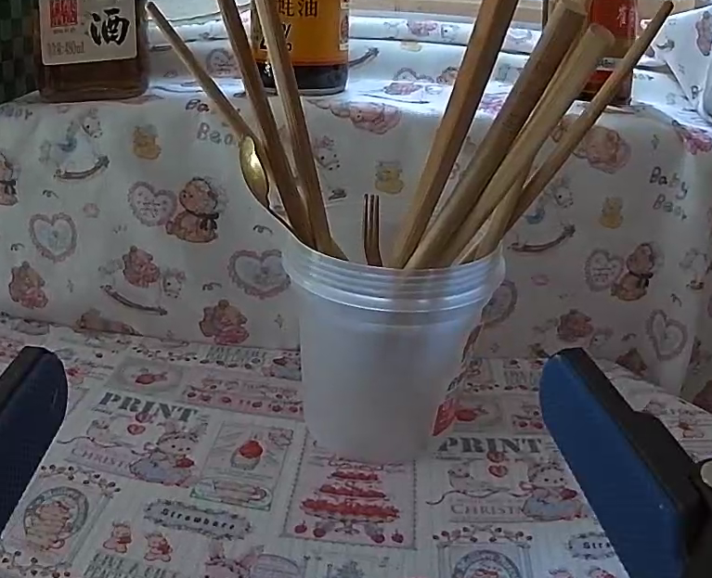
the small fork located at <372, 225> distance from lens (inches): 11.3
point <381, 469> distance from lens (inches): 10.2
the bench located at <268, 573> distance from lens (inches): 7.9
